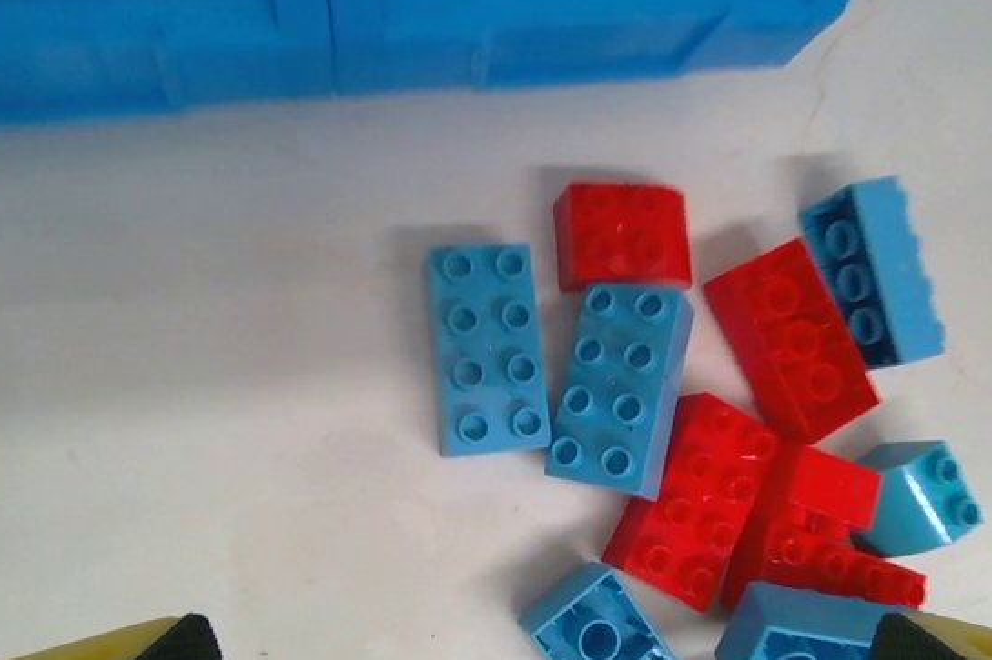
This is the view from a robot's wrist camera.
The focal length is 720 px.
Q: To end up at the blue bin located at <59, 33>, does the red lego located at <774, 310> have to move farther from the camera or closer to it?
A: Closer
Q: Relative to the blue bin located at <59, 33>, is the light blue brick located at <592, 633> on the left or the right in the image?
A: Right
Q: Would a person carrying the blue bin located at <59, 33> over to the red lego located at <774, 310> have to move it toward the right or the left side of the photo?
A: Right
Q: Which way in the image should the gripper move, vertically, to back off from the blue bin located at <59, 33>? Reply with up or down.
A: Down
